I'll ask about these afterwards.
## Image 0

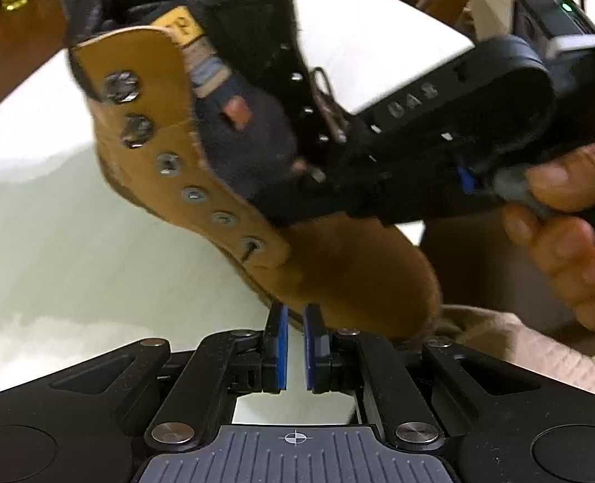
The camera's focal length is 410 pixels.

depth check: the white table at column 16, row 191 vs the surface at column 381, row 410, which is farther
the white table at column 16, row 191
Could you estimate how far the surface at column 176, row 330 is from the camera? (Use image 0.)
approximately 10.1 in
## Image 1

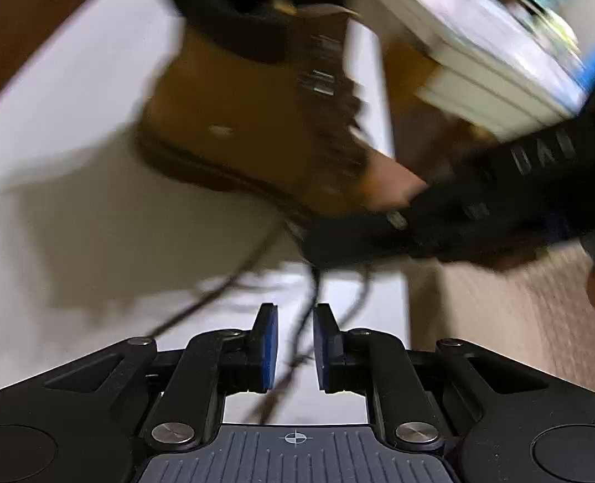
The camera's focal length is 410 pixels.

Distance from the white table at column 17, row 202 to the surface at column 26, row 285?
approximately 2.5 in
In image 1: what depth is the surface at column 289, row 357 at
approximately 11.3 in
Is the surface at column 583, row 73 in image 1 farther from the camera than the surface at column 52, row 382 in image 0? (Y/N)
Y
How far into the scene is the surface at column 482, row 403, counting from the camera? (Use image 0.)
approximately 2.6 in
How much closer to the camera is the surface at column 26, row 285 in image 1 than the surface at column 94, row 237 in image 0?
1.7 in
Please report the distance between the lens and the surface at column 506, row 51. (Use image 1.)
approximately 28.5 in
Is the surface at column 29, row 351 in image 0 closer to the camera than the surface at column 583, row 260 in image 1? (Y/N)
Y
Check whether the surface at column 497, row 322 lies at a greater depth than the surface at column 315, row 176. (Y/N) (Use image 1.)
Y
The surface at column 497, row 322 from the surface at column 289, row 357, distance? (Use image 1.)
approximately 24.3 in
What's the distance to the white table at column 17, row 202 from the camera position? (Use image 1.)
approximately 9.6 in
